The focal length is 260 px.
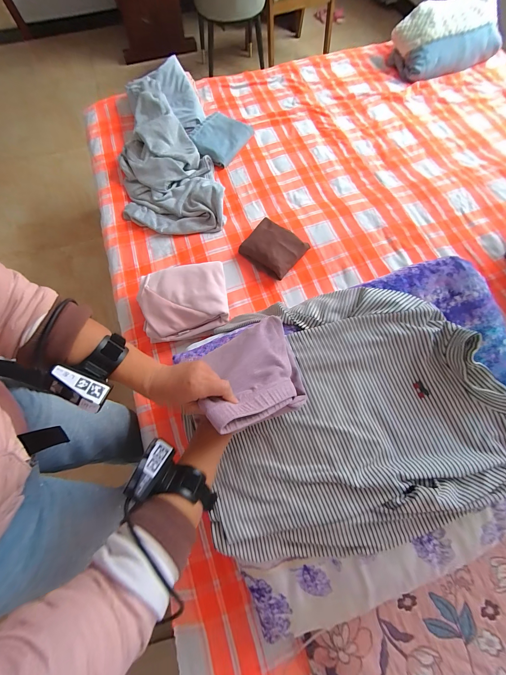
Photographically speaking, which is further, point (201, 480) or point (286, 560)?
point (286, 560)

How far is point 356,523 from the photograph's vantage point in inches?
17.17

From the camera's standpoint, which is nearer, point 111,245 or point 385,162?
point 111,245

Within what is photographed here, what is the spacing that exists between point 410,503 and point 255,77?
164.2 cm

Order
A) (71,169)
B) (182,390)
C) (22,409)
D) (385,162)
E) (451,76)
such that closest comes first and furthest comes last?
(182,390) < (22,409) < (385,162) < (451,76) < (71,169)

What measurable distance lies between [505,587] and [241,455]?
1.801 feet

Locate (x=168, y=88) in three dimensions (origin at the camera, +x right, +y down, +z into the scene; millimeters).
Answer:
(-348, -1027, 987)

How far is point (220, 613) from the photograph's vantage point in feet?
1.883

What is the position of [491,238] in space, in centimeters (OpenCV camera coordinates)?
(74.9, -32.0, 83.0)

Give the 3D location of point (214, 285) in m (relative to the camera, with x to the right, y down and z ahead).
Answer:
(-0.105, -0.145, 0.691)

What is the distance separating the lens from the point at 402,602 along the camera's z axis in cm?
52.6

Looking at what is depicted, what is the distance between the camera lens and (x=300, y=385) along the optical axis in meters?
0.450

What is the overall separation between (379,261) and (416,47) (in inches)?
41.87

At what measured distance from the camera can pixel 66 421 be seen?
1.610 ft

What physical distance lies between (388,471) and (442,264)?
39.4 cm

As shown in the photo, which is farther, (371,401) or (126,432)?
(126,432)

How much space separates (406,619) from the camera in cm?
52.7

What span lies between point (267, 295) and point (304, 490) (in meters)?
0.502

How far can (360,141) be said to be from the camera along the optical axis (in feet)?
3.255

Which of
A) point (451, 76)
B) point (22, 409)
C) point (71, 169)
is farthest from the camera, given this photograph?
point (71, 169)

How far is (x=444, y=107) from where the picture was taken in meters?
1.056

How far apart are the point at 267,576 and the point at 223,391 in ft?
1.193

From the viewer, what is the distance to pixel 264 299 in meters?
0.780
